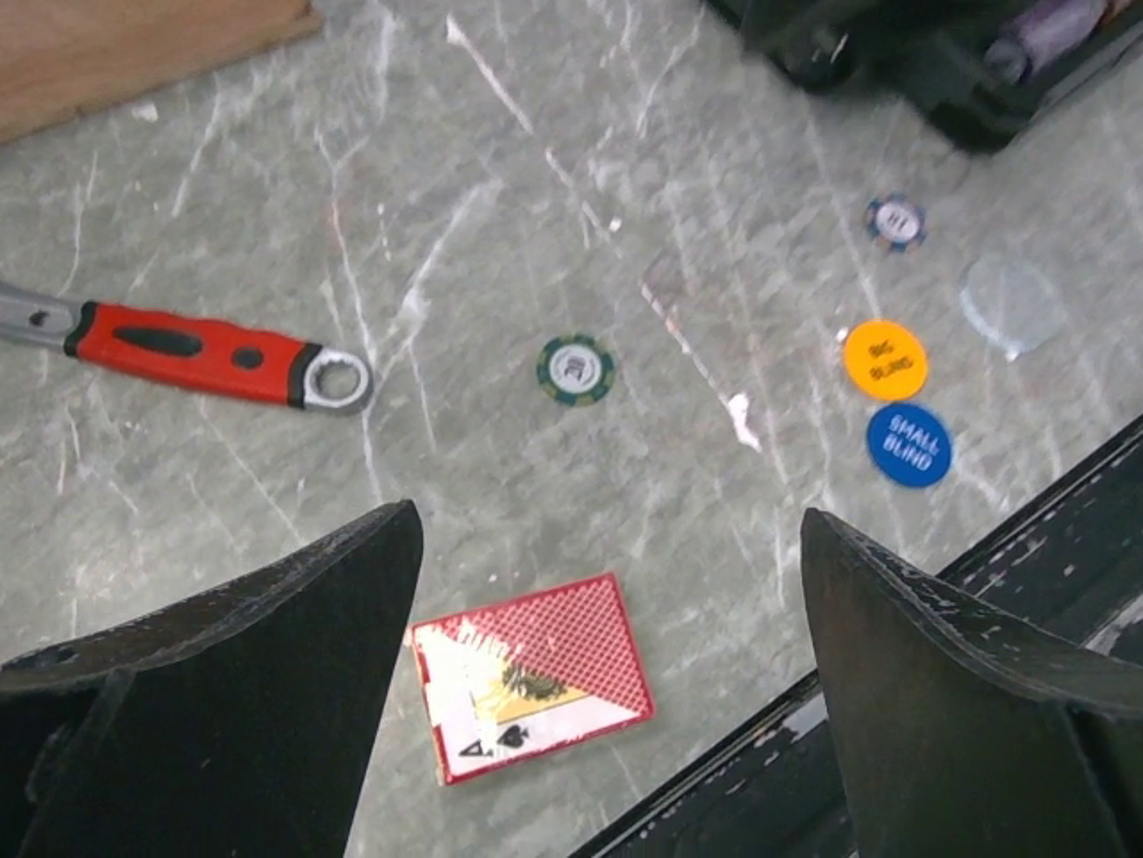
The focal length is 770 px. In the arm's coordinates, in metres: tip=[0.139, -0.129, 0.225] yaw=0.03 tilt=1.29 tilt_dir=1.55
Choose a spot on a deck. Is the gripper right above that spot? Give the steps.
Deck: pixel (531, 674)
Spot straight below the gripper: (537, 650)
Gap right in the image ≈ -0.001 m
Gap up in the image ≈ -0.010 m
Image right, in the arm's axes = (cos(yaw), sin(yaw)) = (cos(0.03), sin(0.03)) = (1.000, 0.030)
Image up, in the arm's axes = (-sin(yaw), cos(yaw)) = (-0.030, 1.000)
Move = gap right · image right + gap up · image up = -0.001 · (1.000, 0.030) + (-0.010) · (-0.030, 1.000) = (-0.001, -0.010) m
New position = tip + move = (0.139, -0.129) + (-0.001, -0.010) = (0.138, -0.139) m
Length of the move = √((-0.001)² + (-0.010)²) = 0.010 m
Lined up (within 0.02 m)? 0.010 < 0.02, so yes
